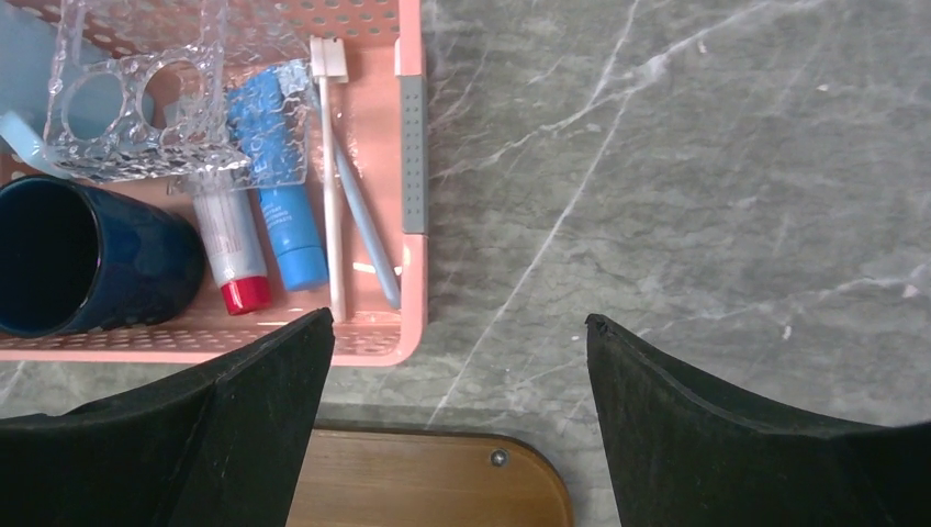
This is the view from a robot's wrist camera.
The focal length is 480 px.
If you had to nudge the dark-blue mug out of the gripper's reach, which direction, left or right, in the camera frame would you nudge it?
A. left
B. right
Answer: A. left
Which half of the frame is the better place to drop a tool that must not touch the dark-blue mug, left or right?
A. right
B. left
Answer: A. right
